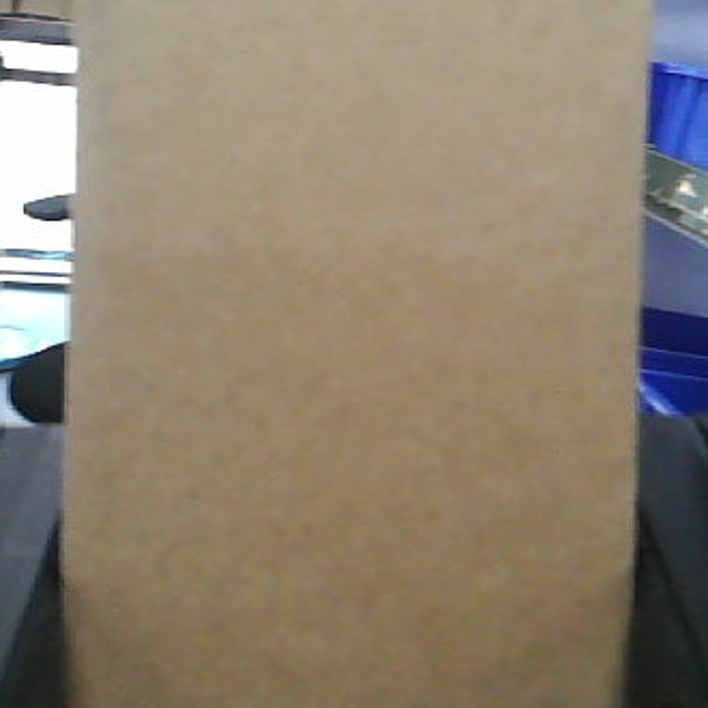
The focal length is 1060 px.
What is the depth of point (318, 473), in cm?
8.5
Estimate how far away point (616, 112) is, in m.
0.086
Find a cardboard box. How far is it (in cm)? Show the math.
Pixel: (365, 258)
Edges: (77, 230), (641, 236)
Size in pixels = sqrt((641 - 77)^2 + (236 - 230)^2) = 564 px
Physical size: about 4.7 cm
Depth = focal length * physical size / size in pixels = 1060 * 4.7 / 564 = 8.8 cm
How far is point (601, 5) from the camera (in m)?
0.085
